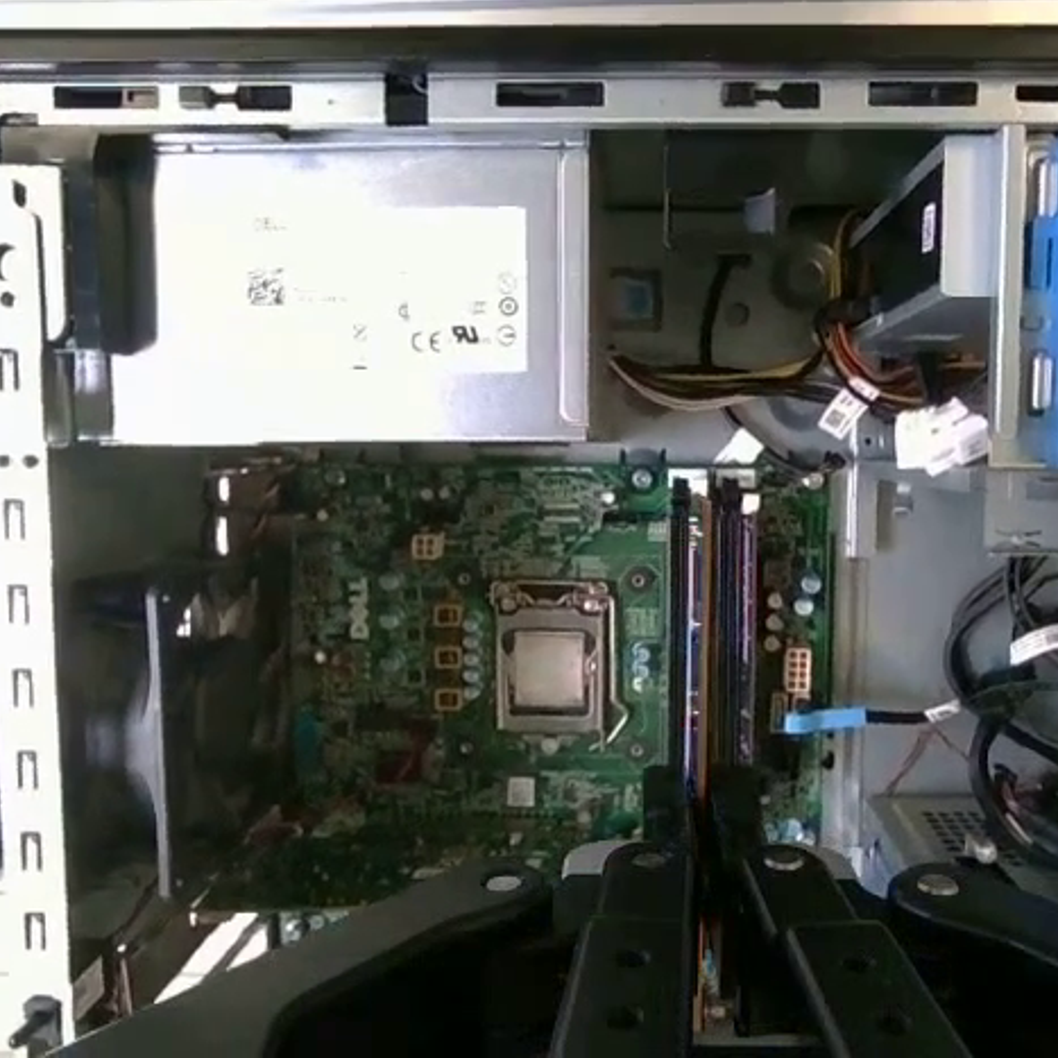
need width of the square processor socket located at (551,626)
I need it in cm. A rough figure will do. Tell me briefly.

5 cm

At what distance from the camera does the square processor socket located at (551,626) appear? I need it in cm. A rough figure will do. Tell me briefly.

About 38 cm from the camera.

